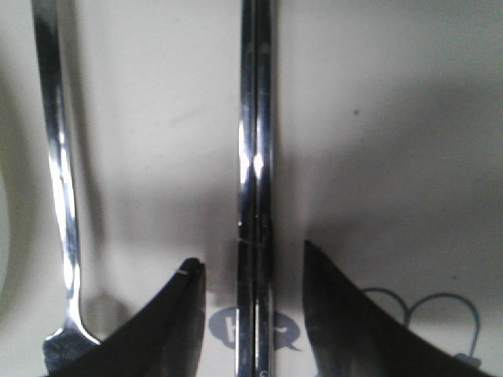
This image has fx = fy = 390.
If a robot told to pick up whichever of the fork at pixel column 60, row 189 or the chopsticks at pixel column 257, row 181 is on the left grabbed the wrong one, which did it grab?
The chopsticks.
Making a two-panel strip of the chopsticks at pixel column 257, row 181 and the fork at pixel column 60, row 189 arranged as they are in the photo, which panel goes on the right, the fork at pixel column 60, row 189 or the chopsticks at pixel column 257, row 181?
The chopsticks.
